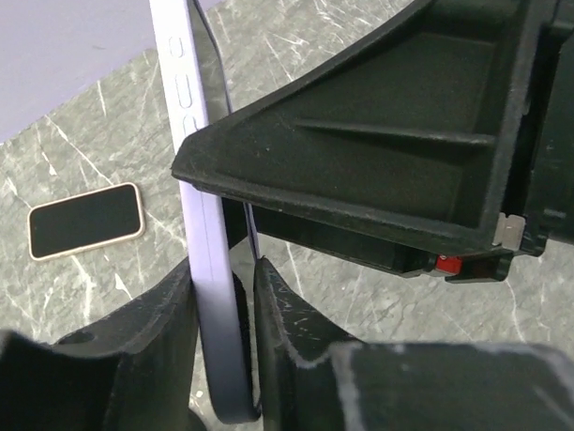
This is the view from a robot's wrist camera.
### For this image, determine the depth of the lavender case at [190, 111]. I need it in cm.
Around 12.2 centimeters.

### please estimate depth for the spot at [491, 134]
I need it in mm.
Around 94 millimeters.

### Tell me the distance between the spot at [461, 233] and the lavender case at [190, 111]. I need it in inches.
Around 3.2 inches.

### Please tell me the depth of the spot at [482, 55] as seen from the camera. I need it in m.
Around 0.107 meters.

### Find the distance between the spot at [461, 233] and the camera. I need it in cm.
Around 8.8 centimeters.

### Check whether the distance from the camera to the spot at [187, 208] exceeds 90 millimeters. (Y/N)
Y.

